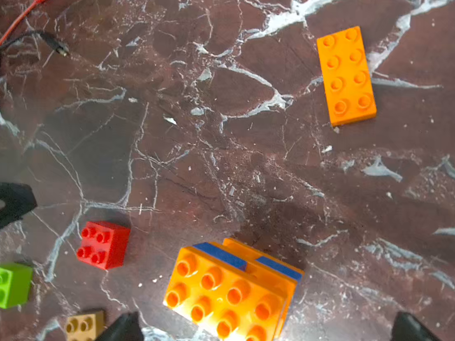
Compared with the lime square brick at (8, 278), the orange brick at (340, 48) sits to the right in the photo.
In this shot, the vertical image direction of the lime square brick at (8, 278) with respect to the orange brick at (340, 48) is down.
